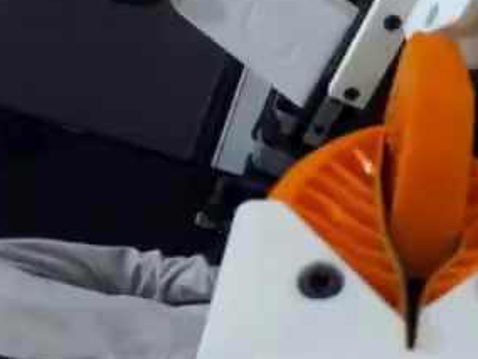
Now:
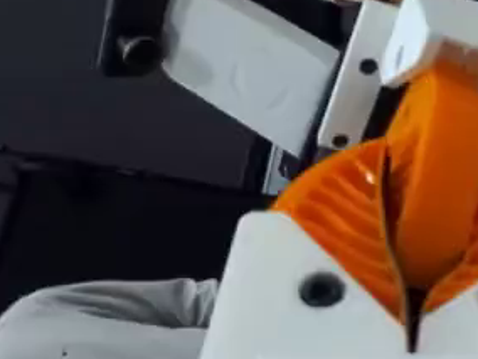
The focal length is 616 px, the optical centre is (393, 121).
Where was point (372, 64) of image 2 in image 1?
[397, 21]
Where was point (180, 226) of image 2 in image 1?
[124, 190]
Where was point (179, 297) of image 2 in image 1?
[120, 264]
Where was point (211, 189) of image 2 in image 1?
[160, 157]
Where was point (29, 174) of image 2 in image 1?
out of view
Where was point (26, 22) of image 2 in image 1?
out of view
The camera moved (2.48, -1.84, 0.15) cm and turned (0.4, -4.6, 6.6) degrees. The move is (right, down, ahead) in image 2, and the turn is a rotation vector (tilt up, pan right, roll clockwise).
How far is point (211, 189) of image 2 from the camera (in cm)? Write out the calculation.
Same point in image 1: (160, 157)
Lens distortion: small
Corrected for the turn = (160, 157) rotated by (-0.4, 4.6, -6.6) degrees = (220, 183)
Disparity in x = 220 − 211 = 9 px, too small to triangulate
Depth by eye ≈ 166.1 cm
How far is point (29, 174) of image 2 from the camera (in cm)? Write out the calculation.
Same point in image 1: out of view, so can't triangulate
Depth by eye ≈ 161.2 cm
